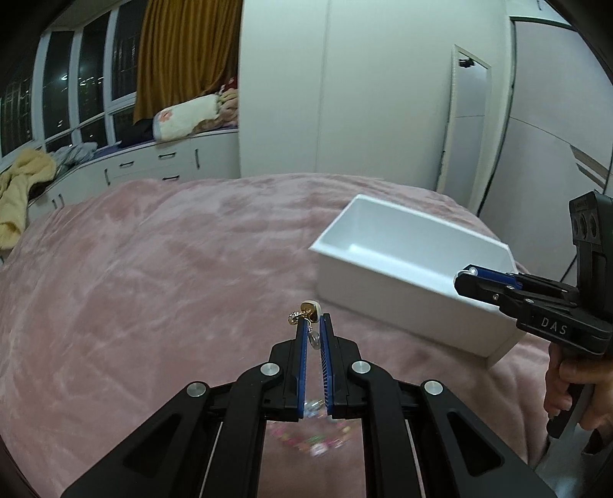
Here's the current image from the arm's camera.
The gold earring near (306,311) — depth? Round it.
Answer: That's 13 cm.
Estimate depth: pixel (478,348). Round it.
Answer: Depth: 24 cm.
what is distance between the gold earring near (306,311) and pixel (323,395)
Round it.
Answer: approx 16 cm
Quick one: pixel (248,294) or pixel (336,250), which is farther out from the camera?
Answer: Pixel (248,294) sits farther back.
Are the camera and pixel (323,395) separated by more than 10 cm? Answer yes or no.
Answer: yes
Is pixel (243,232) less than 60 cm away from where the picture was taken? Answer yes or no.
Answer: yes
